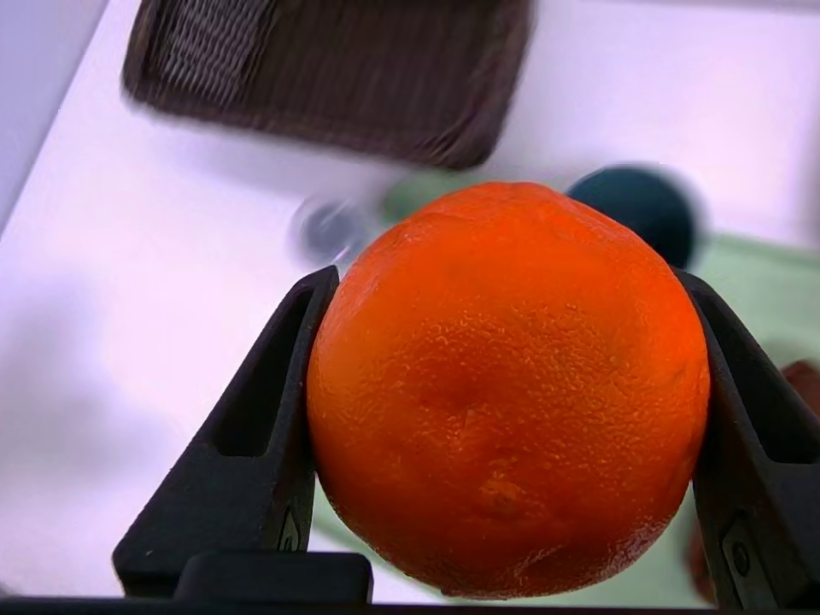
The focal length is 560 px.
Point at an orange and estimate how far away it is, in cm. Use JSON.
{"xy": [511, 377], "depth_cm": 7.5}
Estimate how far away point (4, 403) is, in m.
0.518
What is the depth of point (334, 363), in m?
0.083
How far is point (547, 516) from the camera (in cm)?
7.6
